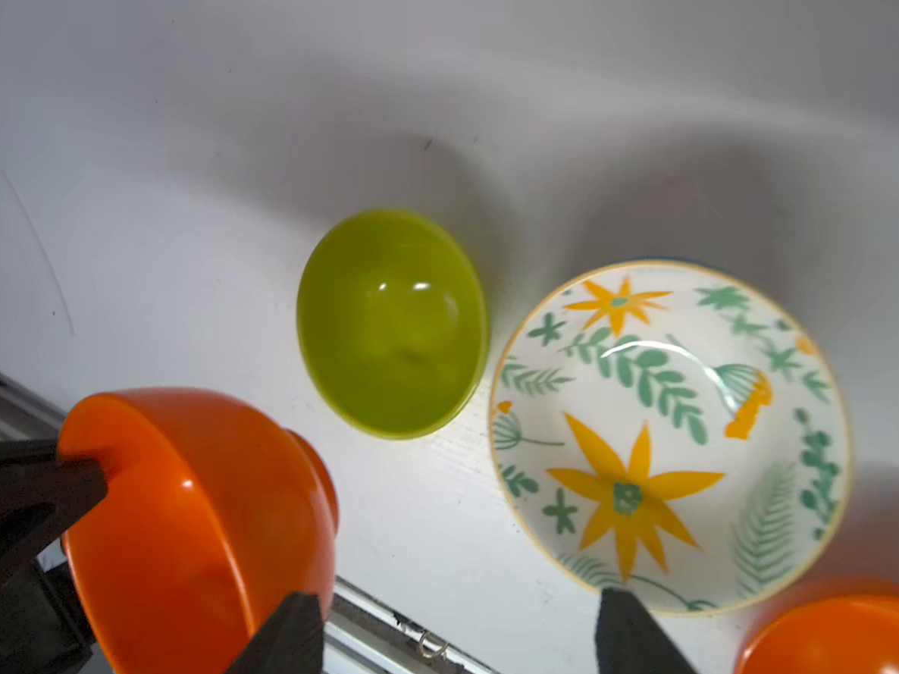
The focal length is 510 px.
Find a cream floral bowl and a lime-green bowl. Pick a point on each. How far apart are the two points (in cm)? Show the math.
Cream floral bowl: at (670, 426), depth ≈ 22.4 cm
Lime-green bowl: at (392, 300), depth ≈ 29.7 cm
Gap in the image plane ≈ 14.2 cm
Depth gap = 29.7 − 22.4 = 7.3 cm
Total distance = √(gap in the image plane² + depth gap²) = √(14.2² + 7.3²) = 16.0 cm
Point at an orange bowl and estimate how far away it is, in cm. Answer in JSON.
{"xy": [195, 445], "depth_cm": 14.1}
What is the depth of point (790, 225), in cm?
23.8
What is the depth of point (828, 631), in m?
0.233
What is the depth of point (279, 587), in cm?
13.7
